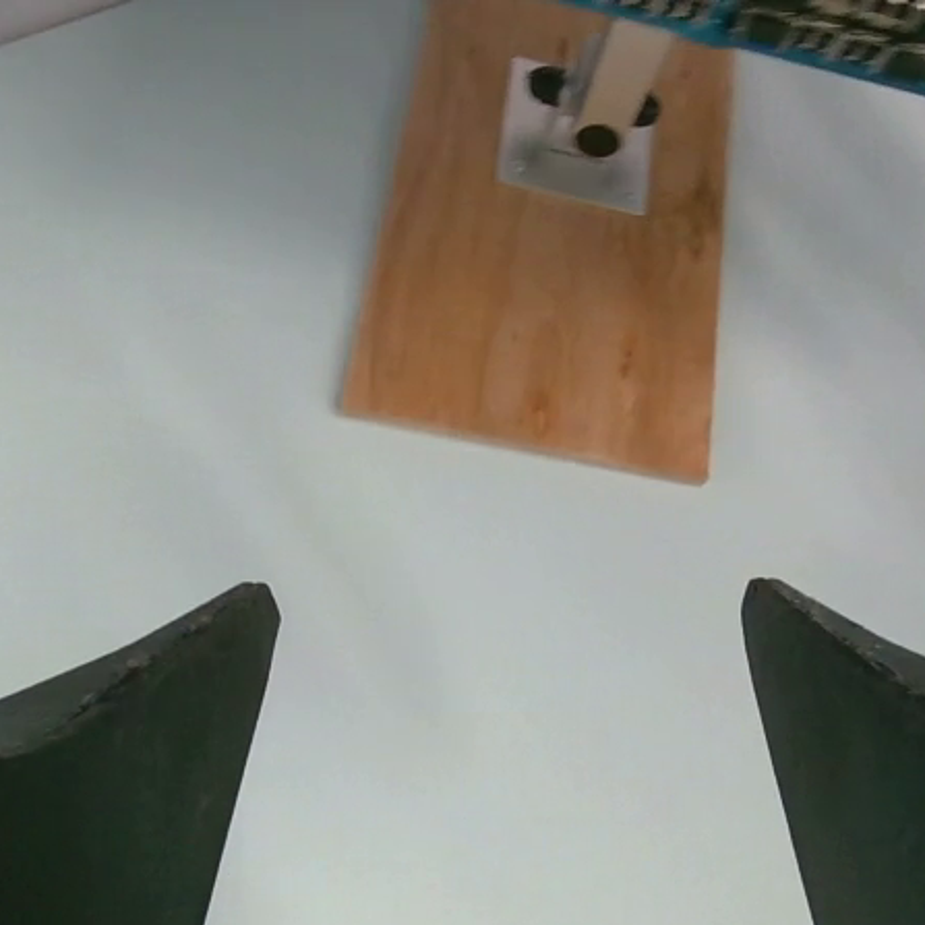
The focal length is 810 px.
How far forward is the wooden board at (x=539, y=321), measured from the fingertips along where the gripper points? A rough figure will do. 308 millimetres along the approach axis.
To get my fingers lined up with the wooden board, which way and how far do I move sideways? A rough figure will do. 17 millimetres right, more or less.
